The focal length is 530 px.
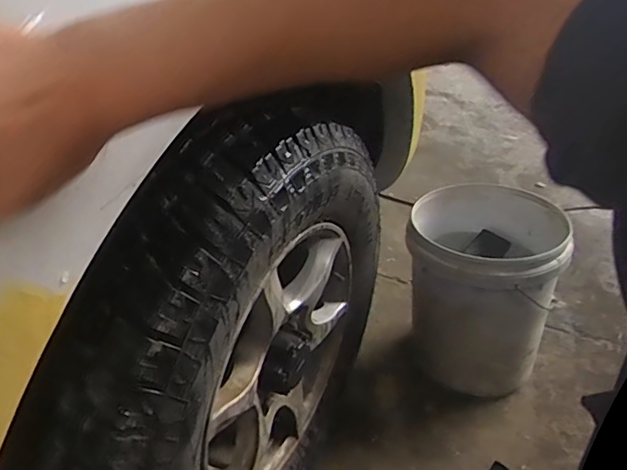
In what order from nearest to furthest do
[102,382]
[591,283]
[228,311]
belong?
[102,382]
[228,311]
[591,283]

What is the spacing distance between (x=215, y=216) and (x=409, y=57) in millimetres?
270

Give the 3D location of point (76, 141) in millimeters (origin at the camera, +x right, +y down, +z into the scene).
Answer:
(-127, -50, 285)

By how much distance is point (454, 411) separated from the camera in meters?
1.149

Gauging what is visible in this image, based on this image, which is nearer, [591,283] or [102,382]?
[102,382]

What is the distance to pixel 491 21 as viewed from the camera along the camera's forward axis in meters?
0.291

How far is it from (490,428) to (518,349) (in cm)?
18.3

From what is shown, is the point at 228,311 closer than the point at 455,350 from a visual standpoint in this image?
Yes

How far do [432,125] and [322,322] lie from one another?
1.756 metres

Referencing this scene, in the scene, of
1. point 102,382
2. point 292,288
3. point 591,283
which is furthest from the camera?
point 591,283

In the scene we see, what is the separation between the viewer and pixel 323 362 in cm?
101.0

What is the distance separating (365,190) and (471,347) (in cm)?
44.9

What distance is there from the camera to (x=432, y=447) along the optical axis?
1.074 meters

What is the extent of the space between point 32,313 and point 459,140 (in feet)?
7.059

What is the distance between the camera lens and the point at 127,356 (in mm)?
483

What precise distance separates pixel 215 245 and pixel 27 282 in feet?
0.721

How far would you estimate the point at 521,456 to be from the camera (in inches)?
41.45

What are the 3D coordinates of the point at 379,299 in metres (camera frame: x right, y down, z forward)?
(0.185, 0.181, 1.502)

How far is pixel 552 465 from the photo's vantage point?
1026mm

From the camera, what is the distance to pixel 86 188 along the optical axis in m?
0.333

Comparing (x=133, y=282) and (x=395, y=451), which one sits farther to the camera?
(x=395, y=451)

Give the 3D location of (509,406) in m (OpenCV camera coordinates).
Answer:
(0.423, 0.371, 1.156)

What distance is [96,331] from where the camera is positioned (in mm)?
493
